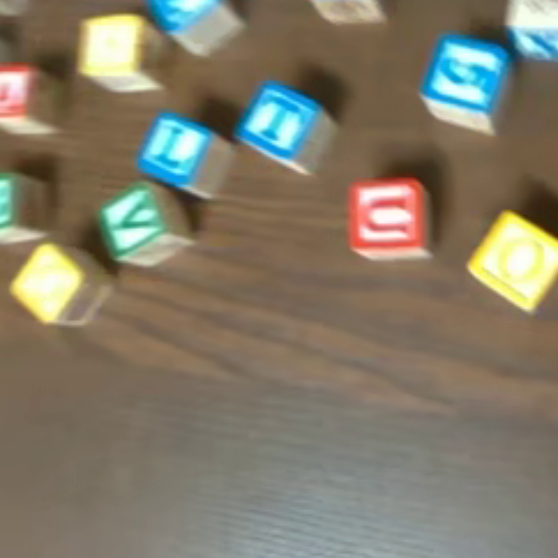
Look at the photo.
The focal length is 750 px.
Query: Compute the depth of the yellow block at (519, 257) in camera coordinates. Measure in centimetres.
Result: ~30.3 cm
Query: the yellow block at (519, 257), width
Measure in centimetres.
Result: ~3.2 cm
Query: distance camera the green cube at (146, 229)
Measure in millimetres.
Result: ~356 mm
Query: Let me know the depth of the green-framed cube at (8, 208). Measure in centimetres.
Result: ~38.3 cm
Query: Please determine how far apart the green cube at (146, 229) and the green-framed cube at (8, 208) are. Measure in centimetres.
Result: ~8.3 cm
